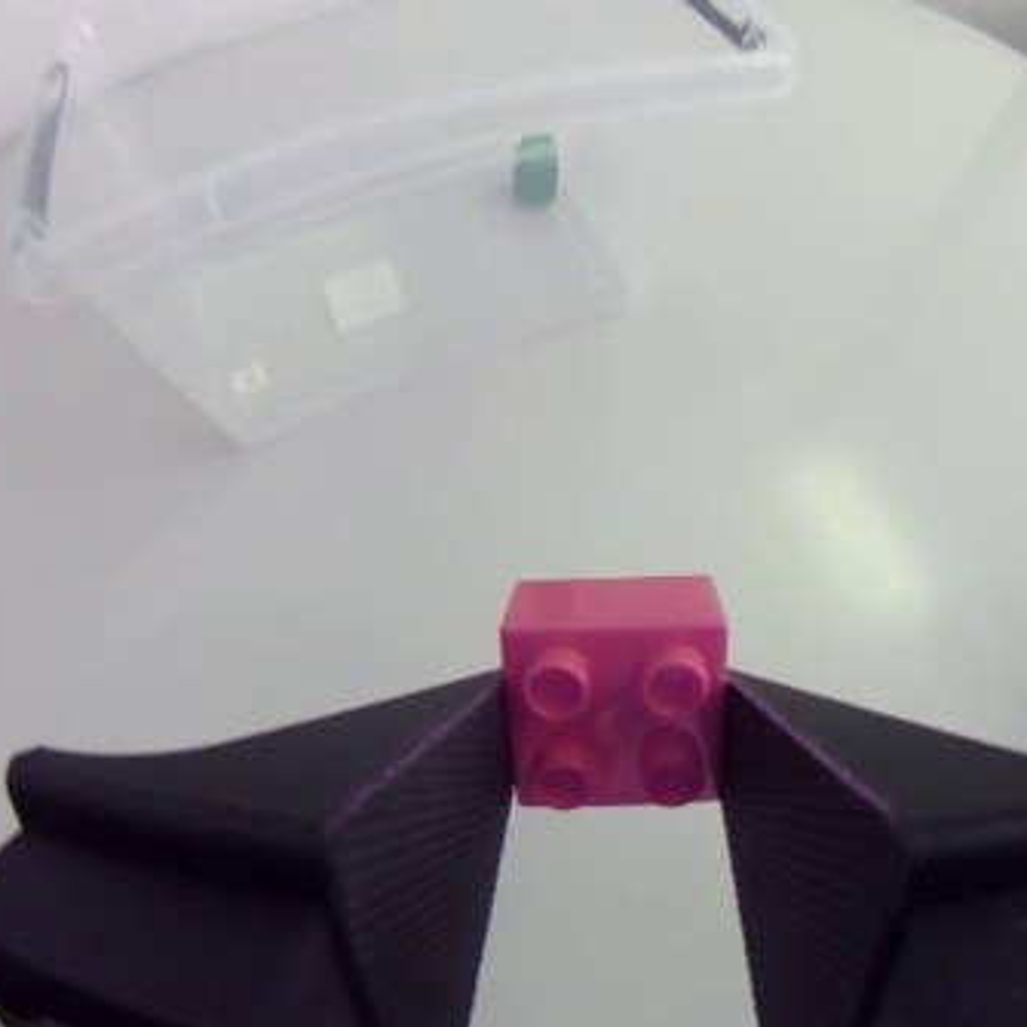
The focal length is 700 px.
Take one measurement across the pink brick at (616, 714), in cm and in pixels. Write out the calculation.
Physical size ≈ 3.3 cm
Edge pixels: (612, 581), (619, 804)
Apparent size = sqrt((619 - 612)^2 + (804 - 581)^2) = 223 px
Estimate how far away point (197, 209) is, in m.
0.154
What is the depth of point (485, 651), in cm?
29.0
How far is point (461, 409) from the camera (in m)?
0.333
